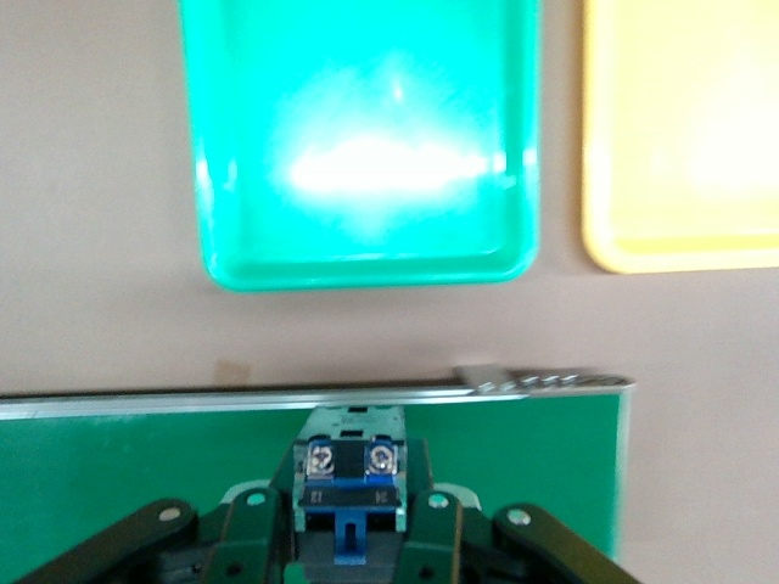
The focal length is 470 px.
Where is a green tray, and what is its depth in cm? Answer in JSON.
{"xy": [366, 128], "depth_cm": 36.3}
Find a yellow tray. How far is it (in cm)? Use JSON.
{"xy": [683, 72], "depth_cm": 36.3}
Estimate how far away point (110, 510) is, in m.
0.330
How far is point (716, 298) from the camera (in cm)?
39.3
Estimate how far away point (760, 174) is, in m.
0.377
